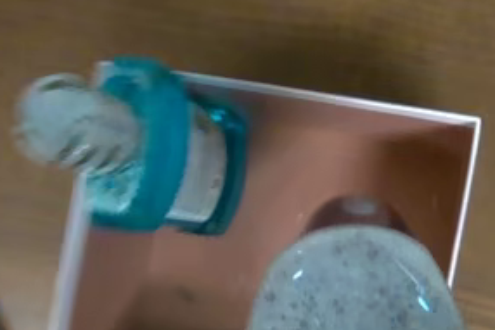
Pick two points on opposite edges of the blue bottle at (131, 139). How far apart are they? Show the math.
Physical size ~ 7.4 cm
Edges: (127, 228), (136, 59)
Apparent size = sqrt((136 - 127)**2 + (228 - 59)**2) = 169 px
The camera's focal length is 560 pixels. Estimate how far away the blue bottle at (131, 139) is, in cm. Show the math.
Distance from the camera = focal length * physical size / apparent size = 560 * 7.4 / 169 = 24.5 cm
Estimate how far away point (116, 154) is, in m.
0.219
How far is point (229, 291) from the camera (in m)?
0.367
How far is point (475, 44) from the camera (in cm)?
34.7
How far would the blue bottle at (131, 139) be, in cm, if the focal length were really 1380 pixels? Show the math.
Distance from the camera = focal length * physical size / apparent size = 1380 * 7.4 / 169 = 60.4 cm
